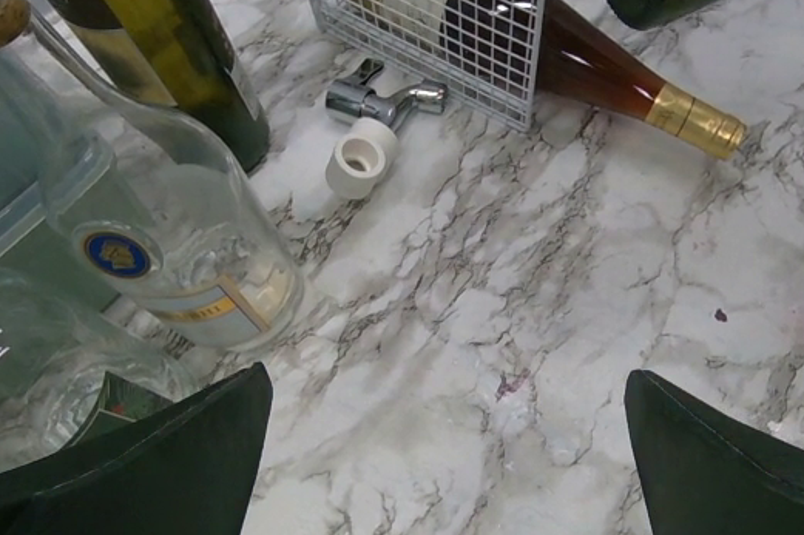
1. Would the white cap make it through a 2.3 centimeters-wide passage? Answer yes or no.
no
